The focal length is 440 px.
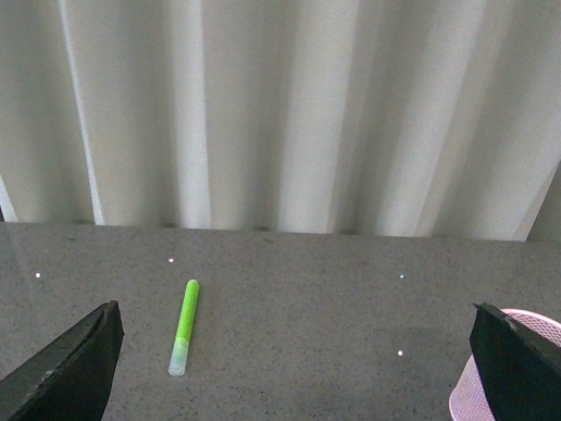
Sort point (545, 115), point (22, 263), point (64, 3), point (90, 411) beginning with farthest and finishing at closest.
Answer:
point (545, 115), point (22, 263), point (64, 3), point (90, 411)

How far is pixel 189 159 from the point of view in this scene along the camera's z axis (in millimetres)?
603

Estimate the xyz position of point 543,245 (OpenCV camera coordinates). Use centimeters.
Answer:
(40.4, 5.4, 68.8)

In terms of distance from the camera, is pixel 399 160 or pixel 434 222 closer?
pixel 399 160

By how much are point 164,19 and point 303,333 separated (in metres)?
0.41

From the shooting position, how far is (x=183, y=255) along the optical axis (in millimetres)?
585

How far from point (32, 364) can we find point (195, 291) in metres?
0.45

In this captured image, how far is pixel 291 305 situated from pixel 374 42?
0.34 meters

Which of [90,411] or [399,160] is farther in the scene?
[399,160]

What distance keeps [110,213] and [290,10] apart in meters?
0.37

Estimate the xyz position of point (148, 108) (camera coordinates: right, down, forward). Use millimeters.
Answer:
(-180, -139, 584)

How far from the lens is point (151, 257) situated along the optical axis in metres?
0.57

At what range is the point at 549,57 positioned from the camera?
0.57m

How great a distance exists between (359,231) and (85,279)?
16.59 inches

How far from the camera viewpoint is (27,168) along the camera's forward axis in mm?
590

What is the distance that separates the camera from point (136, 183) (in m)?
0.63

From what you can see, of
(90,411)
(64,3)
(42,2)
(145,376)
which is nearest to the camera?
(90,411)

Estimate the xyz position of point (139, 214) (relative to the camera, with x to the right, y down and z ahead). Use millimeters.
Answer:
(-217, 7, 656)

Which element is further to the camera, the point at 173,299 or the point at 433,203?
the point at 433,203

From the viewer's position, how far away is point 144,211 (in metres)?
0.66

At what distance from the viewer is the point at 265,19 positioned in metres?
0.52

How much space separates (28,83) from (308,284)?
443 mm

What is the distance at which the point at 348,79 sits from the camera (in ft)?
1.77
